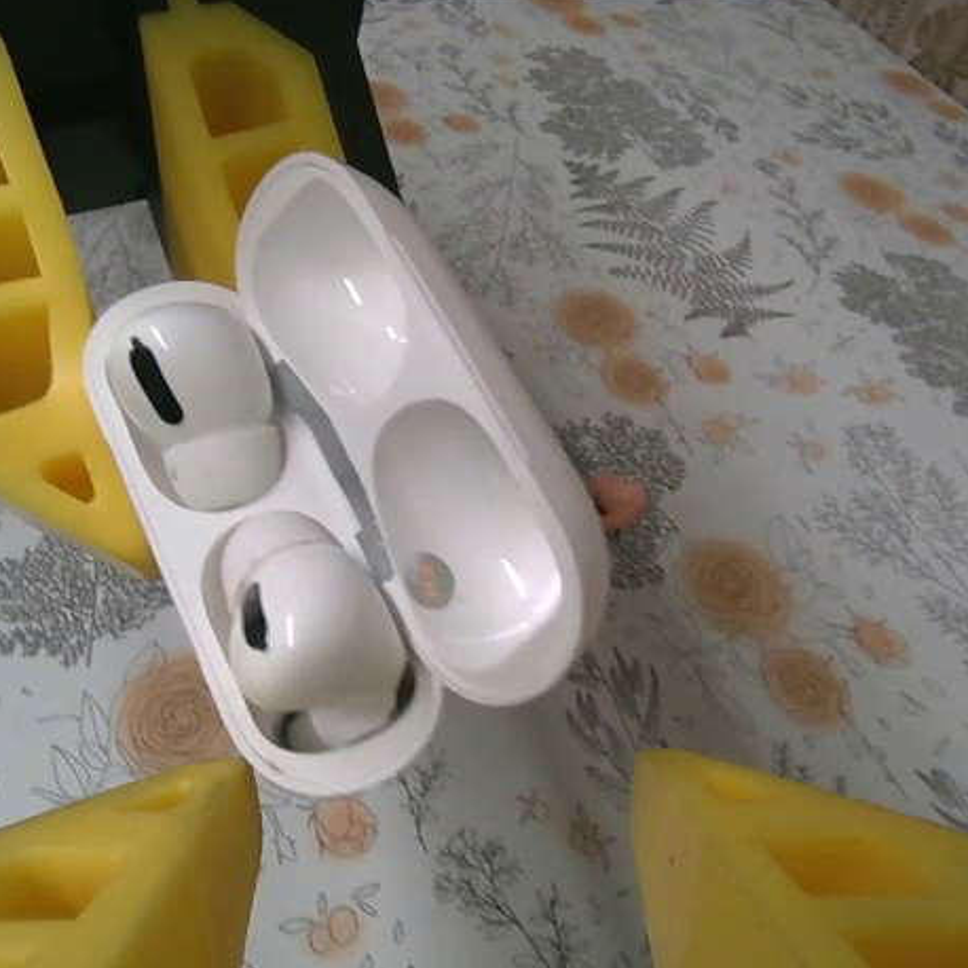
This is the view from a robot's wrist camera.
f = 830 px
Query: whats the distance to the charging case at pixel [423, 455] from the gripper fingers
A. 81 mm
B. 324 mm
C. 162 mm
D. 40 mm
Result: D
